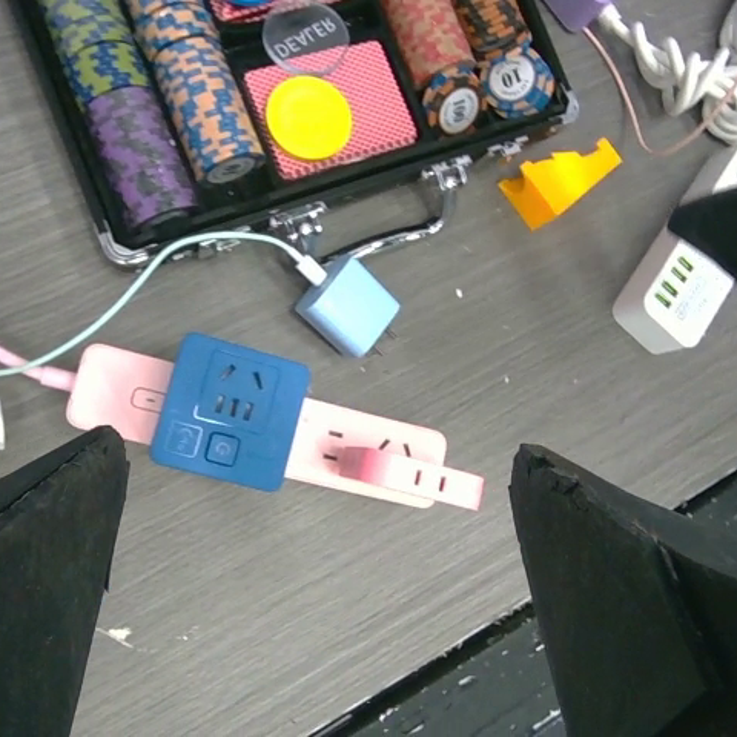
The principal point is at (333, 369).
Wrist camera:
Give the coordinates of the yellow wedge relative to where the fingertips meet when the gripper is closed, in inches, camera axes x right, y down, z forward.
Answer: 5.6, -5.4, 10.2
Compute the position of the pink power strip relative to the camera in inches. Axis convention: x right, y down, z forward.
Answer: 0.9, 1.7, 12.1
Taking the camera as the origin, where is the blue adapter? Express it as x, y, z in inches along x right, y down, z forward.
Answer: -1.8, 0.7, 11.4
